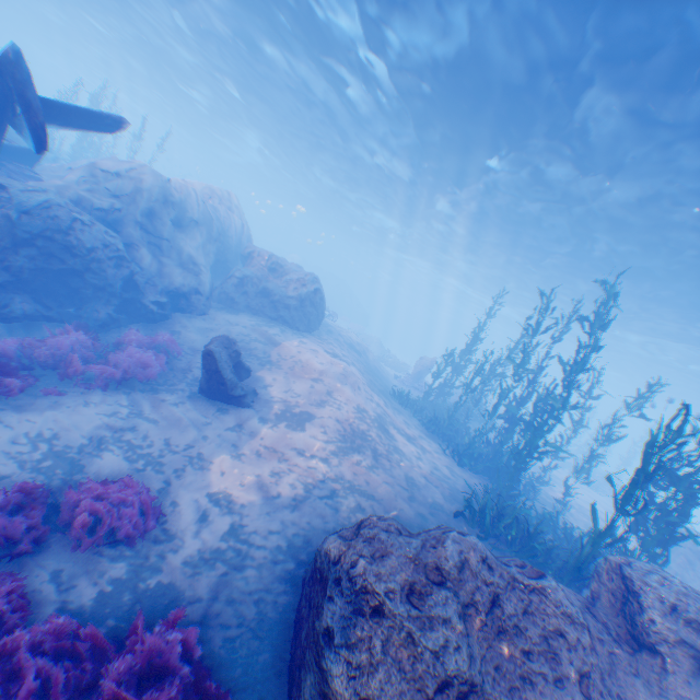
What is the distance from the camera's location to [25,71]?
6871mm

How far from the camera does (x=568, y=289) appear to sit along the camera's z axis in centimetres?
2756

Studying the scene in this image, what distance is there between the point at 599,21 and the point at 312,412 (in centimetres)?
1305

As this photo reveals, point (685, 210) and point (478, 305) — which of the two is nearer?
point (685, 210)

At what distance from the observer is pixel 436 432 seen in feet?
48.9

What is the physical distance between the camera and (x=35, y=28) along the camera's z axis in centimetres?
3781

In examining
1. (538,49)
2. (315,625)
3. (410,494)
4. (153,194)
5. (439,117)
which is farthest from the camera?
(439,117)

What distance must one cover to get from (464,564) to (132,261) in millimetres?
13297

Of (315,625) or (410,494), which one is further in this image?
(410,494)

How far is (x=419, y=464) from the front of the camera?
34.3ft

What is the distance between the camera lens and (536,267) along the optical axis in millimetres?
26797

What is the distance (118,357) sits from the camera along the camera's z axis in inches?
384

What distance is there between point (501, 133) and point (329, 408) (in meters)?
13.9

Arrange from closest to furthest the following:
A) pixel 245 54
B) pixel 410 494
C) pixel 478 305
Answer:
pixel 410 494 → pixel 245 54 → pixel 478 305

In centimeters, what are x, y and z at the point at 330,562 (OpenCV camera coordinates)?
(-25, 282, 463)

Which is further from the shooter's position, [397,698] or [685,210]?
[685,210]

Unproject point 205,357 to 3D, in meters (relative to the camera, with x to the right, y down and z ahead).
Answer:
(-3.81, 0.19, 9.21)

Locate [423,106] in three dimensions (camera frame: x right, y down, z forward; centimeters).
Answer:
(339, -1118, 1608)

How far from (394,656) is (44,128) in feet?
35.9

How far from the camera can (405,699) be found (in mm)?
3553

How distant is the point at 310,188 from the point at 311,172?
606cm

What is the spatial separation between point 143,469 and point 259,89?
25445mm

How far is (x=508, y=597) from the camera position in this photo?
15.6 feet
